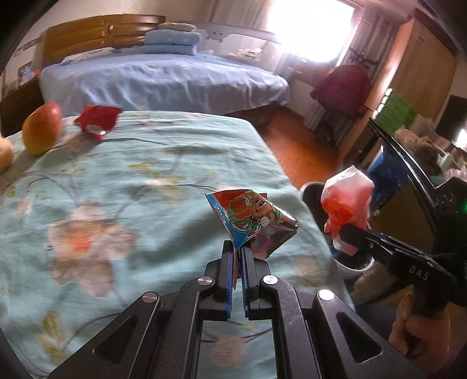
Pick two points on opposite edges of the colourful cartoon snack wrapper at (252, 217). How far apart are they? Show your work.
Physical size ≈ 5.4 cm
Edges: (229, 190), (277, 247)
Apparent size = √((277 − 229)² + (247 − 190)²) = 75 px
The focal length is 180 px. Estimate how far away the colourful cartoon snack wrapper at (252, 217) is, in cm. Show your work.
Depth = focal length × physical size ÷ apparent size = 180 × 5.4 ÷ 75 = 13.0 cm
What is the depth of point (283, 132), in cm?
168.6
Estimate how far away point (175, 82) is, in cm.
47.0
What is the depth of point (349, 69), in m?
1.284
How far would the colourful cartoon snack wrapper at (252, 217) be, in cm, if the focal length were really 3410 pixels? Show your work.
Depth = focal length × physical size ÷ apparent size = 3410 × 5.4 ÷ 75 = 245.5 cm
